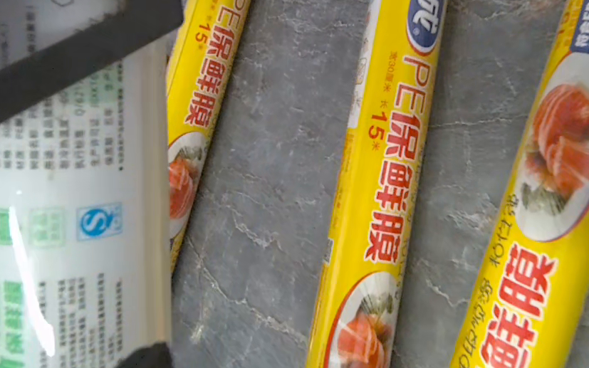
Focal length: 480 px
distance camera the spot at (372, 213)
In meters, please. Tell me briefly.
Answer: The camera sees the spot at (372, 213) at a depth of 0.220 m.
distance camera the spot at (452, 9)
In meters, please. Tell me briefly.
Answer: The camera sees the spot at (452, 9) at a depth of 0.239 m.
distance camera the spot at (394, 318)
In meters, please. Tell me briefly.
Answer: The camera sees the spot at (394, 318) at a depth of 0.231 m.
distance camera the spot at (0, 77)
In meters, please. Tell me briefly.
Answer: The camera sees the spot at (0, 77) at a depth of 0.108 m.
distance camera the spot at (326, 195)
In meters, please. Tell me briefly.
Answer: The camera sees the spot at (326, 195) at a depth of 0.284 m.
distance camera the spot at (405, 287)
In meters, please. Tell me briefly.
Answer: The camera sees the spot at (405, 287) at a depth of 0.246 m.
